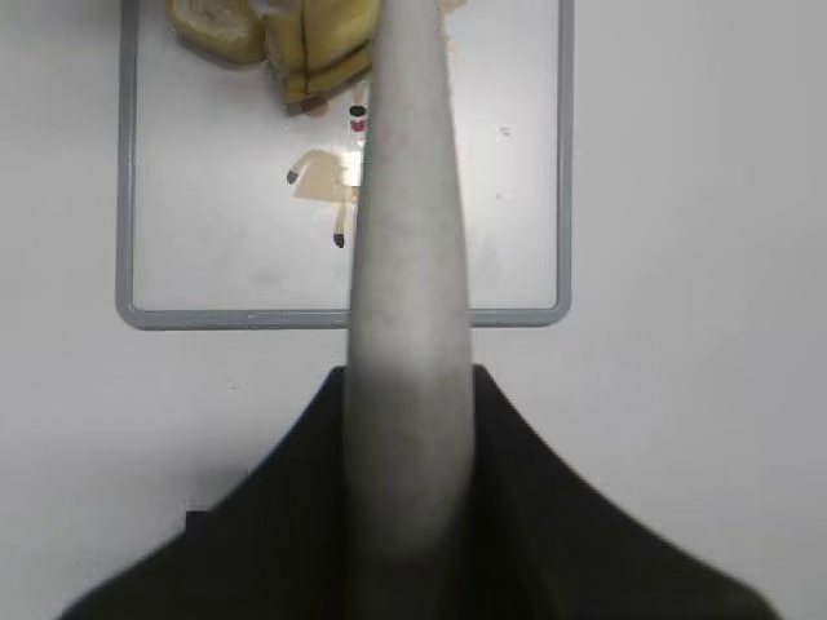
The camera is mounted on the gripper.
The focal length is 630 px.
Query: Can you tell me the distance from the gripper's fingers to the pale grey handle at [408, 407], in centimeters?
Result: I estimate 3.7 centimeters.
